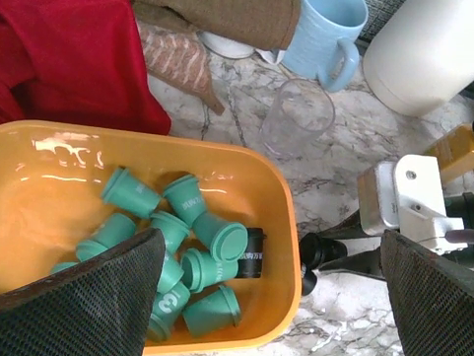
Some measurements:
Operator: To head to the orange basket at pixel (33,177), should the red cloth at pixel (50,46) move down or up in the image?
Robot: down
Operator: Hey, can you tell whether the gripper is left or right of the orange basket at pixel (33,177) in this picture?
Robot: right
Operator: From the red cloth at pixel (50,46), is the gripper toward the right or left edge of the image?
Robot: right
